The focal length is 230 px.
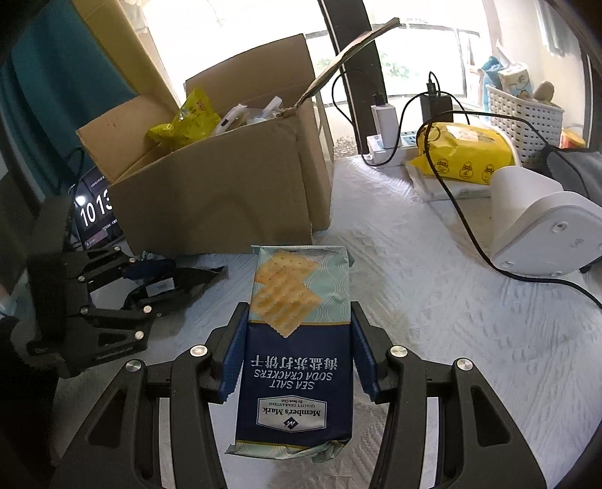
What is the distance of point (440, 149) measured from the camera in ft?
0.611

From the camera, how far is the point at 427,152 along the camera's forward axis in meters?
0.187

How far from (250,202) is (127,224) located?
192 millimetres

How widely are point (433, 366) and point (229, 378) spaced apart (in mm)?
77

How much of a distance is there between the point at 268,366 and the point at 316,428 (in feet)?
0.114

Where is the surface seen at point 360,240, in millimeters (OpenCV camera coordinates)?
(60, -5, 220)

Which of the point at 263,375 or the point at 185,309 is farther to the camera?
the point at 185,309

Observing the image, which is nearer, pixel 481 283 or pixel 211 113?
pixel 481 283

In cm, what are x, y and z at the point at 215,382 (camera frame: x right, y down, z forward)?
(-2.8, 4.6, 6.5)

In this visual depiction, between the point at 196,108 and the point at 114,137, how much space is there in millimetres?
141

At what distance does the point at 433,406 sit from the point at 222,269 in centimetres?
23.0

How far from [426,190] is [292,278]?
0.638 feet

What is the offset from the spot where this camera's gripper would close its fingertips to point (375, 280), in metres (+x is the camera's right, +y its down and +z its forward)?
(0.063, -0.008, 0.055)

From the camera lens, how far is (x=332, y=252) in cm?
12.5

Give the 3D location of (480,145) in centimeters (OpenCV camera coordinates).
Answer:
(19.1, -10.5, 16.9)

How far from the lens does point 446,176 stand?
0.202 metres

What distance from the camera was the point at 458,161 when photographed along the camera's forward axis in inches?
7.16

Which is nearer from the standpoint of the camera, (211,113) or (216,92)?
(211,113)

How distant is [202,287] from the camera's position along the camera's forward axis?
21.8cm

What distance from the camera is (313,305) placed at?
10.8 cm

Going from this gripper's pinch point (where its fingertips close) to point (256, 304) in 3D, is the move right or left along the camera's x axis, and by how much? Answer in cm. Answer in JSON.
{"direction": "left", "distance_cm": 2.1}

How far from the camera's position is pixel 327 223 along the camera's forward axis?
9.39 inches

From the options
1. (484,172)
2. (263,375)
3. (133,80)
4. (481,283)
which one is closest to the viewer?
(263,375)

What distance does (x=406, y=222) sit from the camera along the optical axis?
0.218m

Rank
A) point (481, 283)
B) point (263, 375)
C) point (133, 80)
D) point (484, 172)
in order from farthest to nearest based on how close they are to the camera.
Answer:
1. point (133, 80)
2. point (484, 172)
3. point (481, 283)
4. point (263, 375)

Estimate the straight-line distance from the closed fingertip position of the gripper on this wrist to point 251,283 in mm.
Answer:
105

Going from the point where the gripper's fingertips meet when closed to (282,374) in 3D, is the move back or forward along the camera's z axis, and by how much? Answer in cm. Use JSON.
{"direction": "back", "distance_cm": 4.1}
